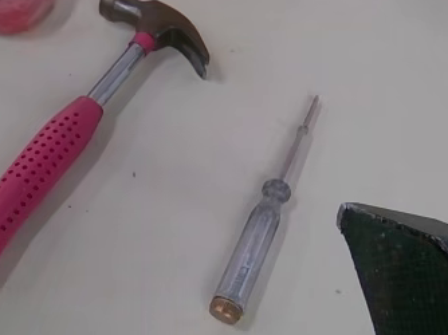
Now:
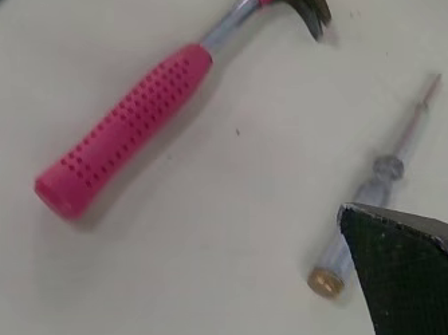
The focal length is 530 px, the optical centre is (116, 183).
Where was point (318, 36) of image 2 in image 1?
[203, 74]
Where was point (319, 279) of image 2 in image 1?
[218, 307]
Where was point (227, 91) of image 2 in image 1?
[120, 137]
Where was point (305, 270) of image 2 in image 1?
[206, 299]
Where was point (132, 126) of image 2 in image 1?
[28, 182]
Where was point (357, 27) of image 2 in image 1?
[238, 62]
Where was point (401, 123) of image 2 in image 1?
[286, 147]
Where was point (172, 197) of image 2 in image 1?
[74, 246]
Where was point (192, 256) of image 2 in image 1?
[97, 301]
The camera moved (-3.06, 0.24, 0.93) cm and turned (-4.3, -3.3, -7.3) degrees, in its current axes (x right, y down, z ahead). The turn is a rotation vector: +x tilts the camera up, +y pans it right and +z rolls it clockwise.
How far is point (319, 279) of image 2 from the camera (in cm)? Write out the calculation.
Same point in image 1: (218, 307)
Lens distortion: small
Corrected for the turn = (218, 307) rotated by (4.3, 3.3, 7.3) degrees = (234, 281)
Parallax in x = 234 - 319 = -85 px
Pixels from centre = 234 - 116 = 118 px
Depth = (focal length * move right - pixels from centre * move ahead) / parallax = (530 * (-3.06) - 118 * 0.93) / (-85) = (-1621.8 - 109.74) / (-85) = -1731.54 / (-85) = 20.4 cm
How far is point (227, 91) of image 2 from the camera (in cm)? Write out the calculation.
Same point in image 1: (120, 137)
Lens distortion: small
Corrected for the turn = (120, 137) rotated by (4.3, 3.3, 7.3) degrees = (159, 99)
Parallax in x = 159 - 227 = -68 px
Pixels from centre = 159 - 116 = 43 px
Depth = (focal length * move right - pixels from centre * move ahead) / parallax = (530 * (-3.06) - 43 * 0.93) / (-68) = (-1621.8 - 39.99) / (-68) = -1661.79 / (-68) = 24.4 cm
